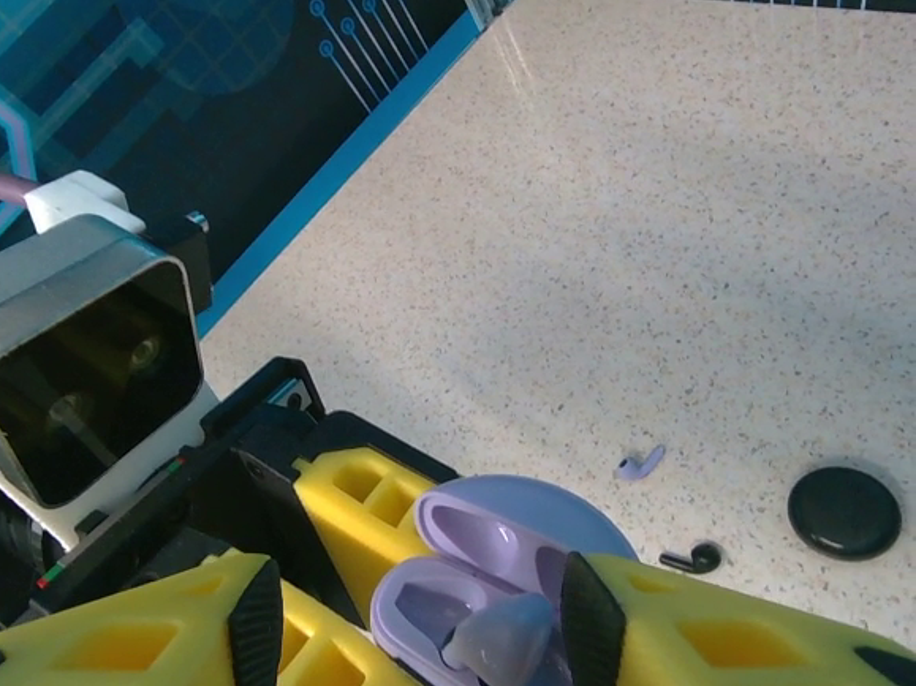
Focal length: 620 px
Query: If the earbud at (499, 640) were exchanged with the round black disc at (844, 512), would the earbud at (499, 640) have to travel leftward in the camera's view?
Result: No
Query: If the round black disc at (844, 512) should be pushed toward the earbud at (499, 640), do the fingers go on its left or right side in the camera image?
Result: Right
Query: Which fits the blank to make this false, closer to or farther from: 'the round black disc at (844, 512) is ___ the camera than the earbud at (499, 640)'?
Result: Closer to
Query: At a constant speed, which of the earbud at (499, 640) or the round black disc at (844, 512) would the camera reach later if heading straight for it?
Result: The round black disc
